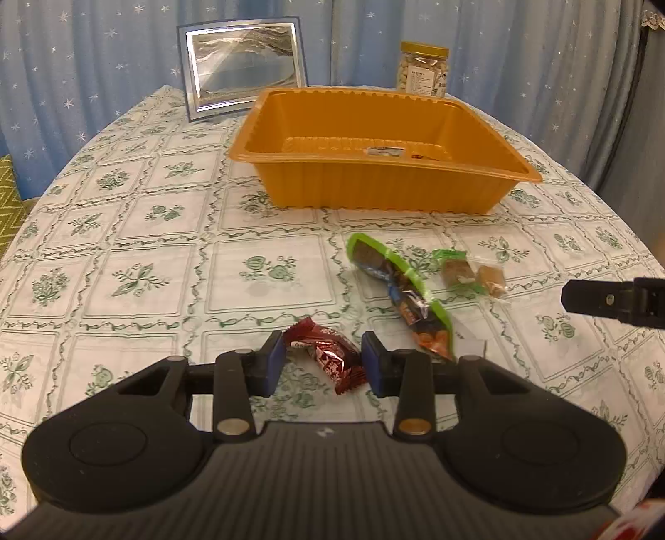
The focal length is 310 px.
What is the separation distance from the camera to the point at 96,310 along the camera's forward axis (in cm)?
17.9

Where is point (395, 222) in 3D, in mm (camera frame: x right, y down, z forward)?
(62, -35, 263)

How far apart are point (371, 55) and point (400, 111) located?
19.17 inches

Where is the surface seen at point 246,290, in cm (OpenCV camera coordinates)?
(-5.2, 1.8, 20.2)

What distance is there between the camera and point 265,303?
7.67 inches

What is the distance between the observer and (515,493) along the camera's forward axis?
3.5cm

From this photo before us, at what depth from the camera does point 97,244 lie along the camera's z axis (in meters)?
0.229

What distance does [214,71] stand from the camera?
407 millimetres

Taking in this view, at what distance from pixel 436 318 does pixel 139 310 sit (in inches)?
7.40

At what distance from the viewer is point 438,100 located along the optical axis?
0.356 meters

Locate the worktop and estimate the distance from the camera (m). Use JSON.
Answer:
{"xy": [146, 249], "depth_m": 0.226}

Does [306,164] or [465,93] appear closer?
[306,164]

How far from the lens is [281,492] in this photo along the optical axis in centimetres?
4.2

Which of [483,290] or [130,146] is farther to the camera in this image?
[130,146]

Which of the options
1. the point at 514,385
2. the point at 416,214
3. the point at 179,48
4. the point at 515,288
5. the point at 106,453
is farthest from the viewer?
the point at 179,48

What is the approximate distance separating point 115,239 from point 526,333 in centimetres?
34.1

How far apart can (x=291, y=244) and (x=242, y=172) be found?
13.3 centimetres

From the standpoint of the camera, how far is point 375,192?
25.2cm
